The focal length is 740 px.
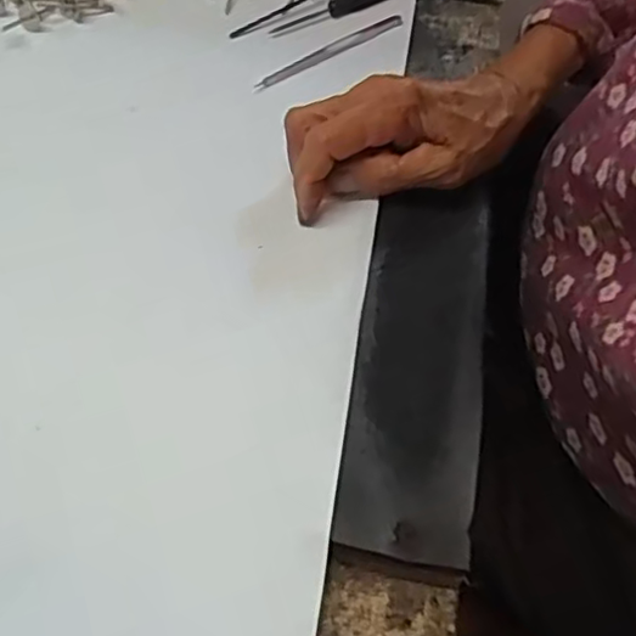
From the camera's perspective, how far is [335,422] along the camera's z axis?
1.020 feet

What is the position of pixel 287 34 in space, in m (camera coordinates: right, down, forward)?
(-0.020, -0.180, 0.456)

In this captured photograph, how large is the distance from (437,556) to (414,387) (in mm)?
67

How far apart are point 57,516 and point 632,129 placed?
11.12 inches

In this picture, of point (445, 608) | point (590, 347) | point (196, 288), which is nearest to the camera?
point (445, 608)

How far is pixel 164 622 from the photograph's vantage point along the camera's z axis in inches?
10.73

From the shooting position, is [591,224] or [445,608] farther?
[591,224]

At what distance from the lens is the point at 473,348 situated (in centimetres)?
32.9

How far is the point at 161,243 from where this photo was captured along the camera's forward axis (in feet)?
1.22

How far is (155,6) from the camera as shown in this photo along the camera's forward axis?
1.541 feet

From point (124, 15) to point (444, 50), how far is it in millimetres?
208

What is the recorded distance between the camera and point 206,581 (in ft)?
0.92

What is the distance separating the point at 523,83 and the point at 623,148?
3.09 inches

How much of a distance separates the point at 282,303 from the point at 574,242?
0.461 feet

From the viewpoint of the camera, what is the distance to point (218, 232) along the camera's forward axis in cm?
37.5

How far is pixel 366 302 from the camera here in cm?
33.8

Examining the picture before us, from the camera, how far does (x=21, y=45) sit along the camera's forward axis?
44.0 cm

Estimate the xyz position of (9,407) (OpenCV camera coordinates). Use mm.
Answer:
(-136, 39, 315)

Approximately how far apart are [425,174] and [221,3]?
8.42 inches

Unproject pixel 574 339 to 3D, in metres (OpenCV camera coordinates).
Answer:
(0.109, 0.008, 0.338)

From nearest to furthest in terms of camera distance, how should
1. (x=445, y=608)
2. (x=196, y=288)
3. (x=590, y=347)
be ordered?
(x=445, y=608) < (x=590, y=347) < (x=196, y=288)

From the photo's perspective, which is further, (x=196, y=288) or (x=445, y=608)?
(x=196, y=288)

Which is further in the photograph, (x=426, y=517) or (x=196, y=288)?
(x=196, y=288)
